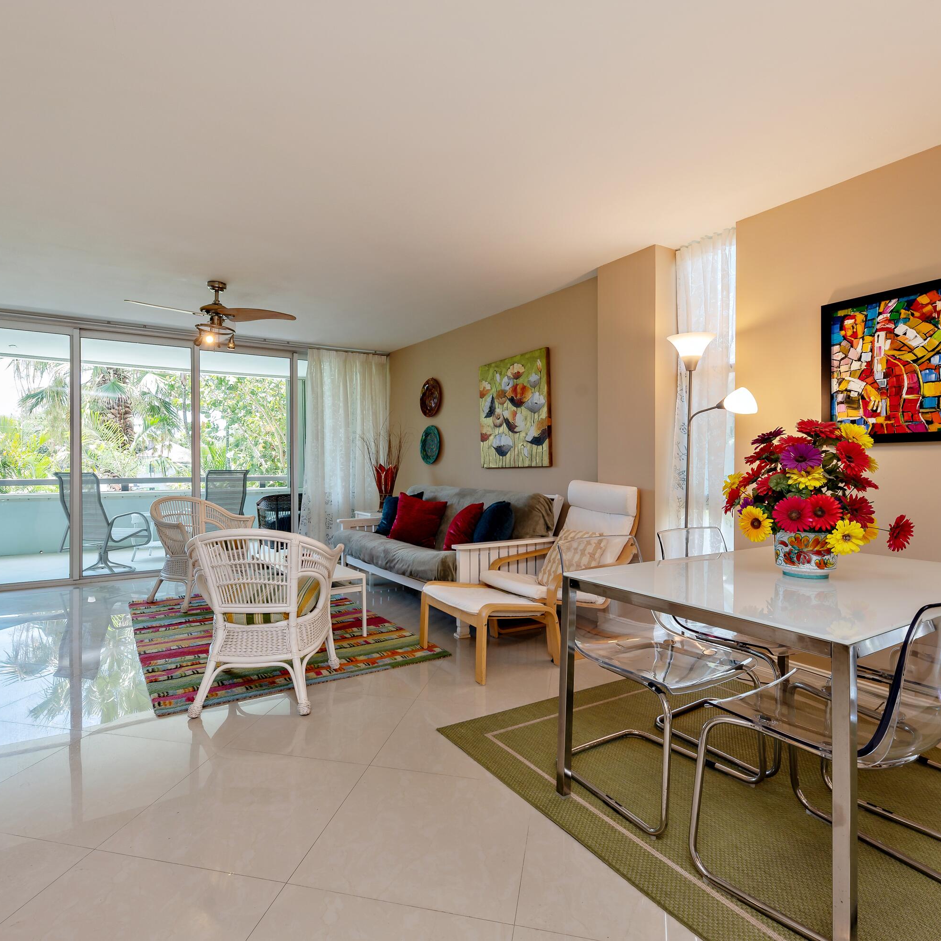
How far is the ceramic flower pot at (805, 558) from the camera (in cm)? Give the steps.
Edge pixels: (774, 556), (837, 556)
Real span ~ 21.1 cm
Apparent span = 837 - 774 = 63 px
Focal length ~ 550 px
Distance from the camera = focal length * real span / apparent span = 550 * 21.1 / 63 = 184.2 cm
